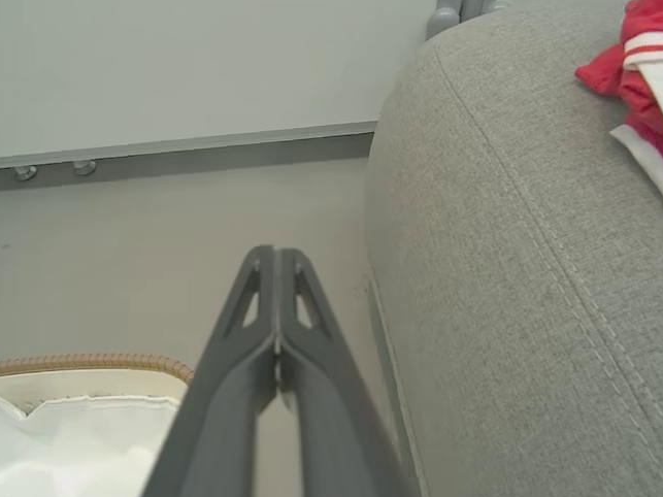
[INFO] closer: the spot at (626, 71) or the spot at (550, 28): The spot at (626, 71)
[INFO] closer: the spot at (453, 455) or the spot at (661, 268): The spot at (661, 268)
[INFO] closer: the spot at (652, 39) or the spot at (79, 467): The spot at (652, 39)
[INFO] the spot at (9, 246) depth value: 0.688 metres
